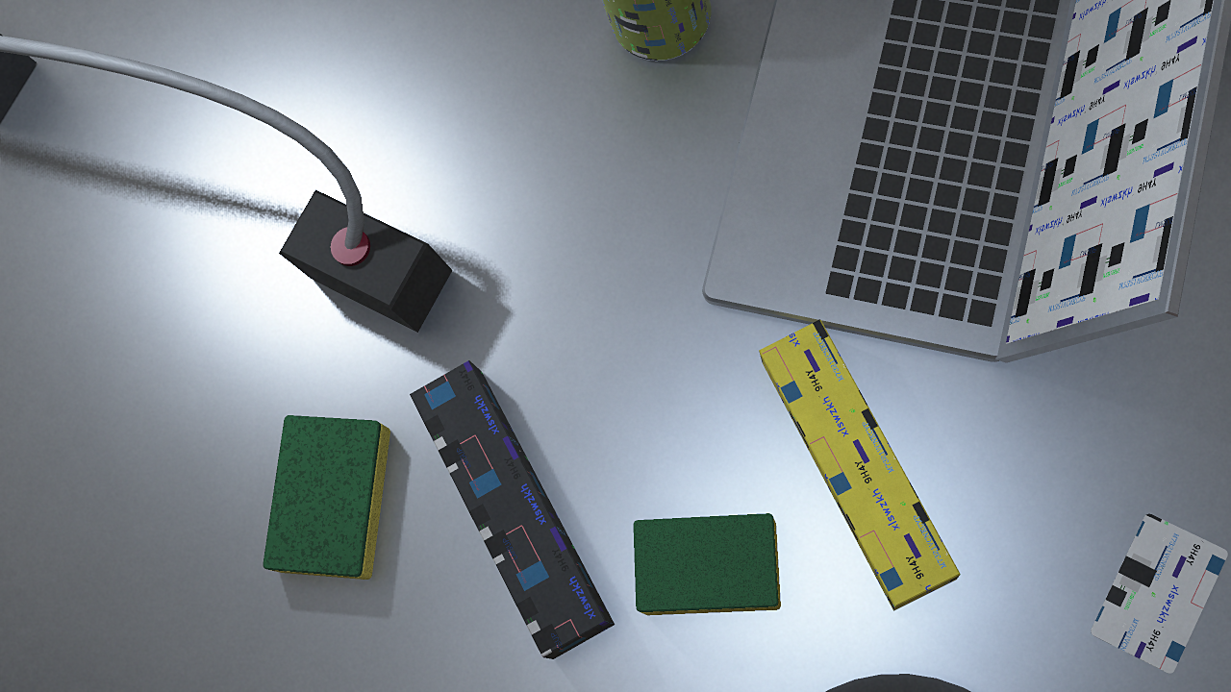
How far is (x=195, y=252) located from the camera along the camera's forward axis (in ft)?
3.522

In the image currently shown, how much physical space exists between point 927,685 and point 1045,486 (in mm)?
150

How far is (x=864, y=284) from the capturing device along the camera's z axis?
38.27 inches

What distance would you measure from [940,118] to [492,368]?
0.354 meters

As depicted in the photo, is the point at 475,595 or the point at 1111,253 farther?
the point at 475,595

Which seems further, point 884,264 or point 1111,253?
point 884,264

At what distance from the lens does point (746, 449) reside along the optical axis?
97.1 centimetres

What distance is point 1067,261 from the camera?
35.01 inches

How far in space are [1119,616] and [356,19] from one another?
69.0cm

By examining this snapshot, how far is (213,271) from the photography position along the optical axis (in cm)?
106.7

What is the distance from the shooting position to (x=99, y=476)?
1042 millimetres

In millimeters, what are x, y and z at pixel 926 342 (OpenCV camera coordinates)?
(206, -2, 957)

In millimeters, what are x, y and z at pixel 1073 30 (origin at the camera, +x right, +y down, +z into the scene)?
(310, -214, 979)

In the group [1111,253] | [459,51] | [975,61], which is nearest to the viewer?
[1111,253]

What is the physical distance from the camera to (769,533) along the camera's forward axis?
36.15 inches

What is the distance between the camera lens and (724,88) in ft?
3.402

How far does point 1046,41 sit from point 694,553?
42.7cm
